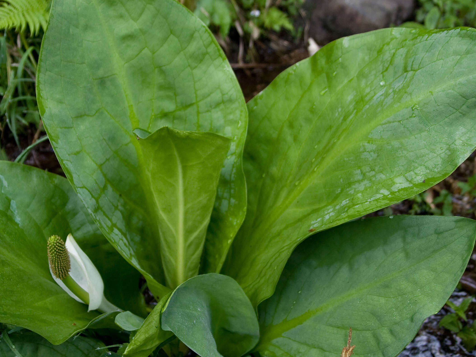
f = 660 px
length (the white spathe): 90 mm.
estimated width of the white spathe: 43 mm.
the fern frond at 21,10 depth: 1007 mm.
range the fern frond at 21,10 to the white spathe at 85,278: 494 mm.
